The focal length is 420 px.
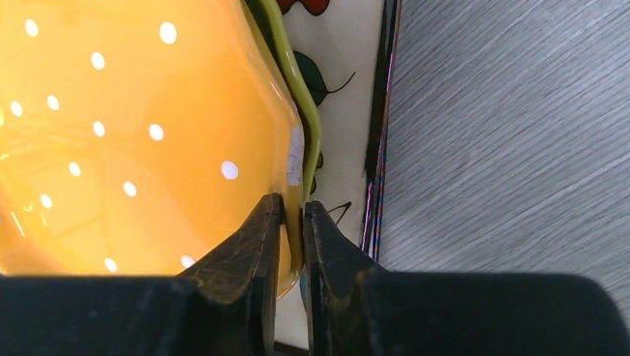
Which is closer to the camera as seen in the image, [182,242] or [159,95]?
[159,95]

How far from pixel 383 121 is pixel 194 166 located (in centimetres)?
7.7

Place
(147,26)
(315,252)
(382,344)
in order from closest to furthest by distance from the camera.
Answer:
(382,344)
(315,252)
(147,26)

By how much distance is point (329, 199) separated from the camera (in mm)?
179

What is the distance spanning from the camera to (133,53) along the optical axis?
0.528 feet

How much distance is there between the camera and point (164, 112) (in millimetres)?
165

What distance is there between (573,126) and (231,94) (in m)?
0.136

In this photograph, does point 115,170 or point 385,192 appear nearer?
point 115,170

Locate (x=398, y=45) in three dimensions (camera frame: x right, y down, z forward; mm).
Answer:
(36, -57, 180)

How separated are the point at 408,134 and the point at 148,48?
0.117m

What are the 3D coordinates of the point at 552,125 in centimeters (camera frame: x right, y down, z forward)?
(9.7, -2.2, 17.3)

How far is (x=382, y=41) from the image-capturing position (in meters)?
0.147

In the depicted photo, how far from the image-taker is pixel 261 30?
14.8 centimetres

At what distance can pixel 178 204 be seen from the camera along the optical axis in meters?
0.177

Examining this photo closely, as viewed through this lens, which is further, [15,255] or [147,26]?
[15,255]

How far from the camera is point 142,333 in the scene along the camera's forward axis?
0.103 feet

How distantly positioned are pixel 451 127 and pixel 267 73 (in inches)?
3.56

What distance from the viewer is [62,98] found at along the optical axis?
181mm

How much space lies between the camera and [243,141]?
153mm

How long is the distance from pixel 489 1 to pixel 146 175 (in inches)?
6.22

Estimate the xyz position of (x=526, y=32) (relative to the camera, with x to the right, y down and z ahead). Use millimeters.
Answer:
(83, -57, 163)

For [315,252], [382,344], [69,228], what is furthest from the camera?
[69,228]
